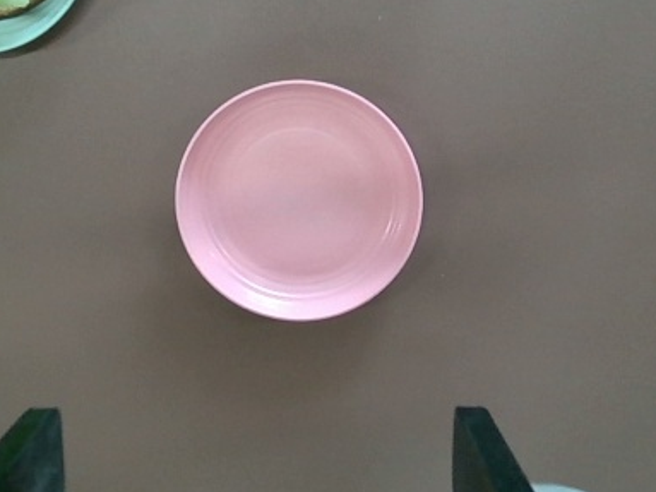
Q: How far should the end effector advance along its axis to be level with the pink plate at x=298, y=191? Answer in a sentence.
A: Moving straight along its axis, the tool tip reaches the level of the pink plate at x=298, y=191 after 389 millimeters.
